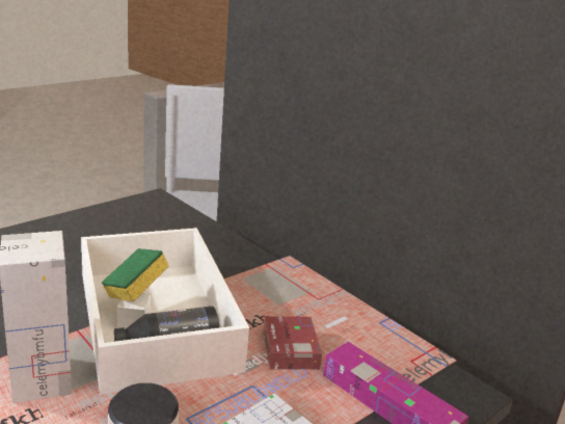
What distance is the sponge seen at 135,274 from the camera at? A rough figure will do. 91 cm
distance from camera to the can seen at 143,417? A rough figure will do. 73 cm
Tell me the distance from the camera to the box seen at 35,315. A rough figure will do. 73 cm
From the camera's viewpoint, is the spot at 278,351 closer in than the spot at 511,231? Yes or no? yes
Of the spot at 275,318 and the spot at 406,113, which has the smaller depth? the spot at 275,318
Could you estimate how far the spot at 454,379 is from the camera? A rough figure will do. 91 cm
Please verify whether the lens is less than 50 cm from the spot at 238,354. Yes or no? no
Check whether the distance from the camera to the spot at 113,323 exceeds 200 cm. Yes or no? no
